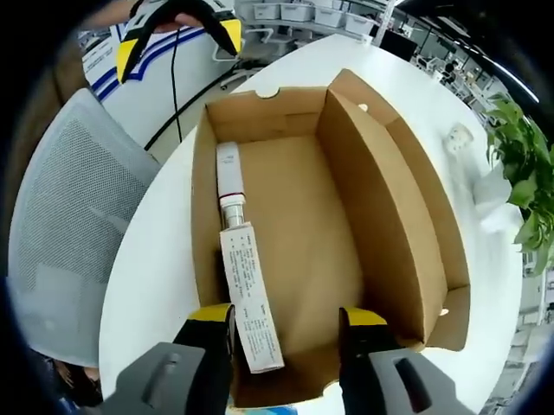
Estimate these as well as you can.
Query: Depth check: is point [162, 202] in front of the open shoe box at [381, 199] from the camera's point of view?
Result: no
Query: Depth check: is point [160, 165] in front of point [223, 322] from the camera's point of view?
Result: no
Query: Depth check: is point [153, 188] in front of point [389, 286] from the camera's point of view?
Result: no
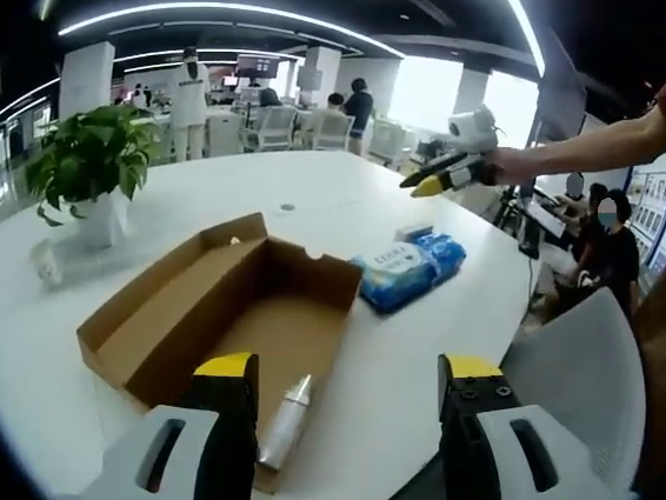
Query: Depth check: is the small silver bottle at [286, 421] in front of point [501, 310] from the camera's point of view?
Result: yes
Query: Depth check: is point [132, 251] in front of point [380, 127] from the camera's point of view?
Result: yes
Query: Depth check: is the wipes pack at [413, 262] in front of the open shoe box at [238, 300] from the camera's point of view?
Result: no
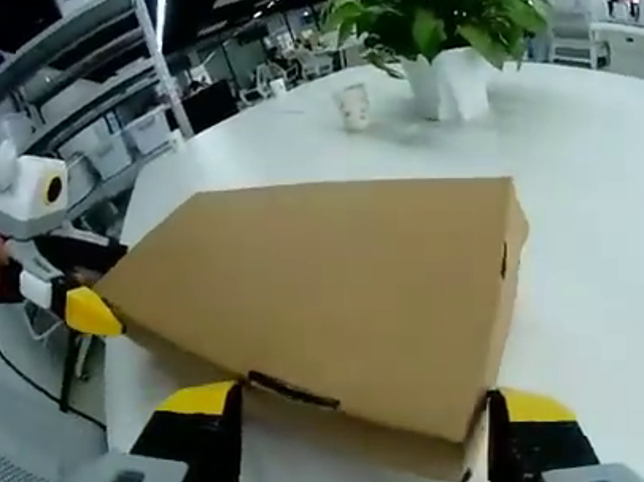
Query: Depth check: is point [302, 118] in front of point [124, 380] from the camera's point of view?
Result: no
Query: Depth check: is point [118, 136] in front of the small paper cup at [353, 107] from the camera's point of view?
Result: no
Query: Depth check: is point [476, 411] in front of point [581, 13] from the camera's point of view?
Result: yes
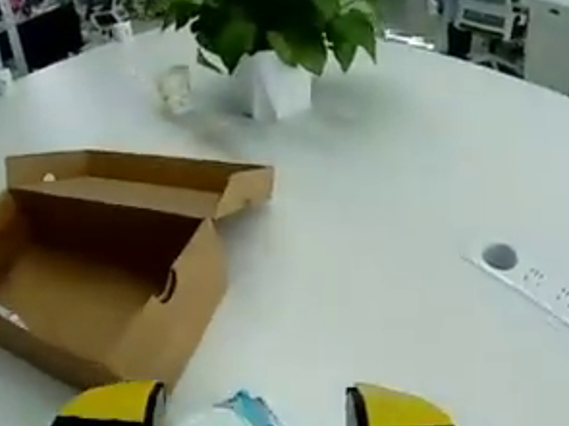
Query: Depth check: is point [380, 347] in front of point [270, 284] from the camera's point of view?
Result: yes
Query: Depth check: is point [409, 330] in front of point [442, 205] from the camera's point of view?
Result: yes
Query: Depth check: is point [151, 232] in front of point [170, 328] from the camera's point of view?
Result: no
